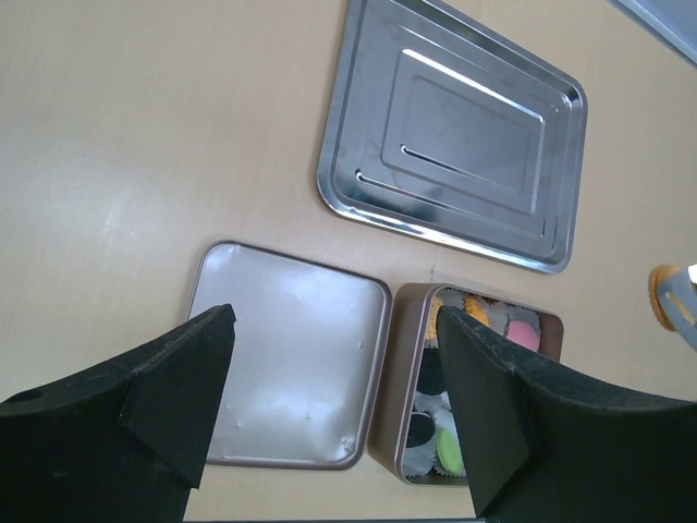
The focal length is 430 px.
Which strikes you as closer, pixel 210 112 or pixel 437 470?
pixel 210 112

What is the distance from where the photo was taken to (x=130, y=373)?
8.7 cm

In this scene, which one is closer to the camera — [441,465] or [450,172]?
[441,465]

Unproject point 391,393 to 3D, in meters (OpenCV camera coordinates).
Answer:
(0.038, 0.119, 0.400)

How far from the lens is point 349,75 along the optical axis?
1.347 feet

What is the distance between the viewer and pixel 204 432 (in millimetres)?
120

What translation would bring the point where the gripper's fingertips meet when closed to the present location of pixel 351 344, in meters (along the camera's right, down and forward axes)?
(0.006, 0.058, 0.262)

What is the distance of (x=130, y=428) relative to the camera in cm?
8.0

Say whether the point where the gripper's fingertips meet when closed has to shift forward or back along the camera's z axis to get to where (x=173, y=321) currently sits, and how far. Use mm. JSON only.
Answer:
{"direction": "forward", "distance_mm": 195}

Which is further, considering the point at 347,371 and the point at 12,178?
the point at 347,371

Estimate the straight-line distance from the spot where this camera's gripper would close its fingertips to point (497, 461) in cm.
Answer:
7.4

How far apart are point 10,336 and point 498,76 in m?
0.538

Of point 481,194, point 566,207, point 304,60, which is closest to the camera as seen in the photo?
point 304,60

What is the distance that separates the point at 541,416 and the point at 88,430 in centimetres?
7.4

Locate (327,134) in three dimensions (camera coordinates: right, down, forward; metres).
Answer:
(-0.023, -0.125, 0.400)

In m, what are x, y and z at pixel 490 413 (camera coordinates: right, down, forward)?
(0.031, 0.033, 0.095)

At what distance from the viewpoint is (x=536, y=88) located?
0.529 m

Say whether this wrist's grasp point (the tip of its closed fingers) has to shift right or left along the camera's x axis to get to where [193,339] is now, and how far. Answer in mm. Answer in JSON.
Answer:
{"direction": "left", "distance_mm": 36}

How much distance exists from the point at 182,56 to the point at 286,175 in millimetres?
129

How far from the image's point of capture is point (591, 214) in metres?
0.569

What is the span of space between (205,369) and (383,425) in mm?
312

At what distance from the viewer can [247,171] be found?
1.223 feet

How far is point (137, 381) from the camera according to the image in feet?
0.274

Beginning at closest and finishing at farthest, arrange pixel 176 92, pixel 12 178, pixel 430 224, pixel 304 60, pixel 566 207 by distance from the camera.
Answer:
1. pixel 12 178
2. pixel 176 92
3. pixel 304 60
4. pixel 430 224
5. pixel 566 207

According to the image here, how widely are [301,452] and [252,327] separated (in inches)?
4.93

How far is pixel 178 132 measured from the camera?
0.348m

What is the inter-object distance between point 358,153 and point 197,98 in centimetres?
15.3
